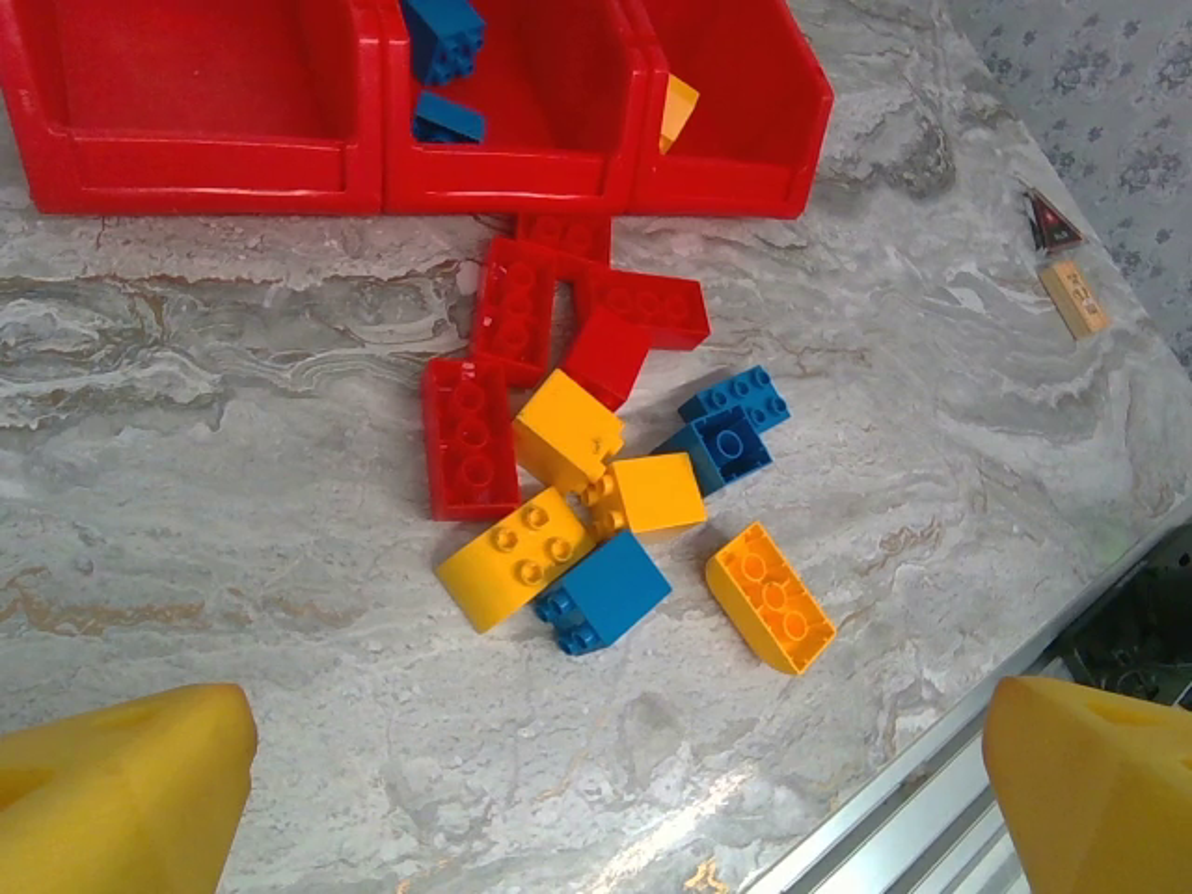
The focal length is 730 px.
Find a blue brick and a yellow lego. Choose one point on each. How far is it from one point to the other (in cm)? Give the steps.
Blue brick: at (609, 591), depth ≈ 28.5 cm
Yellow lego: at (779, 619), depth ≈ 32.7 cm
Gap in the image plane ≈ 7.9 cm
Depth gap = 32.7 - 28.5 = 4.2 cm
Total distance = sqrt(gap in the image plane^2 + depth gap^2) = sqrt(7.9^2 + 4.2^2) = 8.9 cm
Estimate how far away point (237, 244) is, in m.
0.305
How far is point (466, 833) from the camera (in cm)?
26.1
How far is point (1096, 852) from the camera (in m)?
0.073
